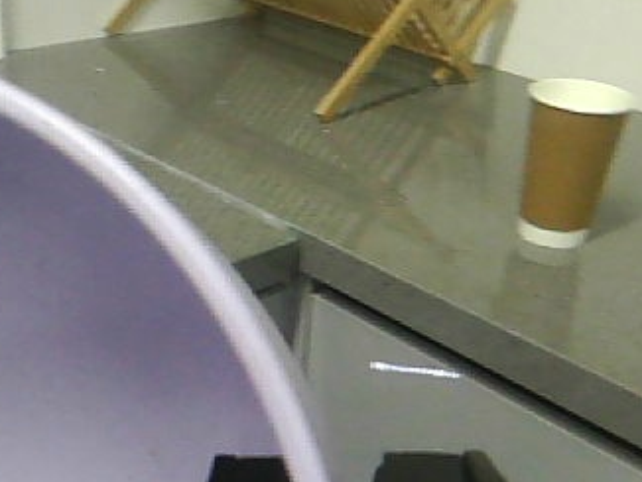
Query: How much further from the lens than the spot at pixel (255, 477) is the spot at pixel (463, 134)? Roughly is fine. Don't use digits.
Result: One hundred centimetres
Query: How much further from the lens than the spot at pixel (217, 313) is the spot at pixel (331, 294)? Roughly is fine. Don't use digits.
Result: Seventy-six centimetres
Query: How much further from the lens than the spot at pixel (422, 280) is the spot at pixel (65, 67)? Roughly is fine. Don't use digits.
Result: Forty-five centimetres
